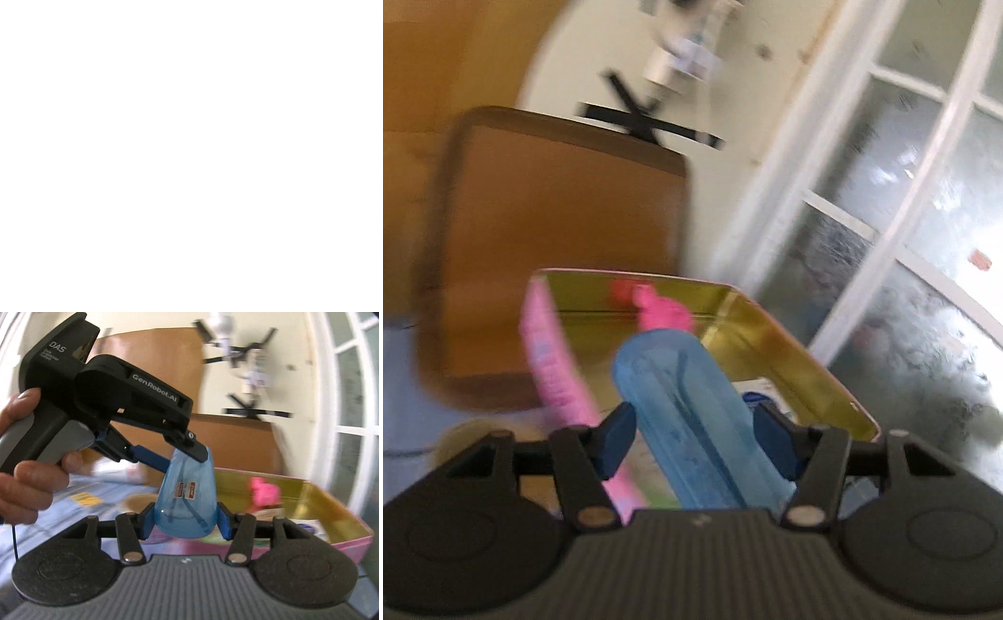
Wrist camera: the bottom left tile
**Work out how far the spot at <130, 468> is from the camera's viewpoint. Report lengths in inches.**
The spot at <130, 468> sits 19.7 inches from the camera.

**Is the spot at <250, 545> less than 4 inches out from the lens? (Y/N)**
Y

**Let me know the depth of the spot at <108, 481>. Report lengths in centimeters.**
Measured from the camera, the spot at <108, 481> is 52.2 centimeters away.

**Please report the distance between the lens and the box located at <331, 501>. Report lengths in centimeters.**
The box located at <331, 501> sits 28.1 centimeters from the camera.

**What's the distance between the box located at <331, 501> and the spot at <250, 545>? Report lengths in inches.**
The straight-line distance between the box located at <331, 501> and the spot at <250, 545> is 14.6 inches.

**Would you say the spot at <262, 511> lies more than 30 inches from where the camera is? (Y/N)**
N

